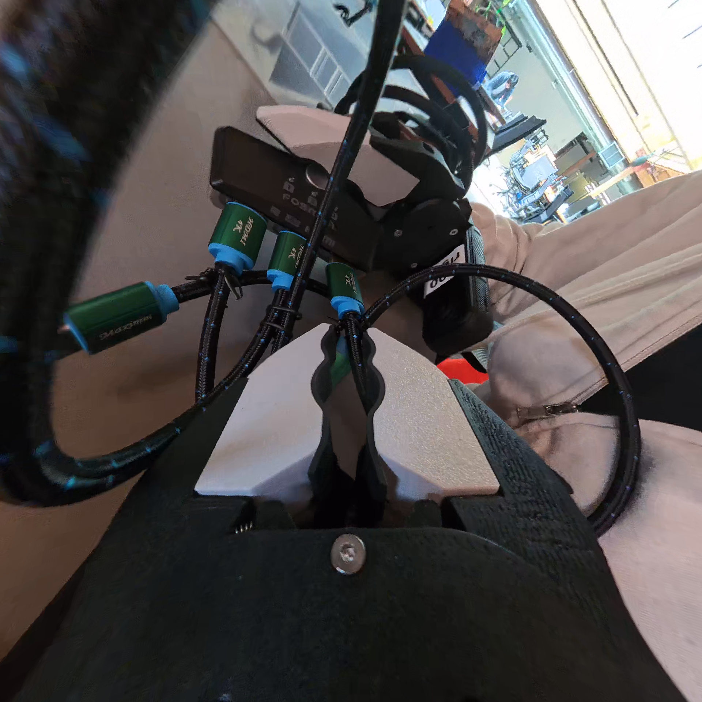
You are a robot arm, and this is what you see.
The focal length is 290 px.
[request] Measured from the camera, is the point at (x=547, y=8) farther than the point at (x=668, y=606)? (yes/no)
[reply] Yes
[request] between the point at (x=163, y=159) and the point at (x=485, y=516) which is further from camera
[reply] The point at (x=163, y=159), I'd say.
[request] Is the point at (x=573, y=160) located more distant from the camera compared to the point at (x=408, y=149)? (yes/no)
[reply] Yes
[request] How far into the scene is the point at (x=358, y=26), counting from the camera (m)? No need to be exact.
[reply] Approximately 0.42 metres.
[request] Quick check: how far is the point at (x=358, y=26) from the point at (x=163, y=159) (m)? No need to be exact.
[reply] 0.42 metres or so.
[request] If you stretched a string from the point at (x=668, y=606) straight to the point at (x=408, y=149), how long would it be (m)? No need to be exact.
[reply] Approximately 0.22 metres.
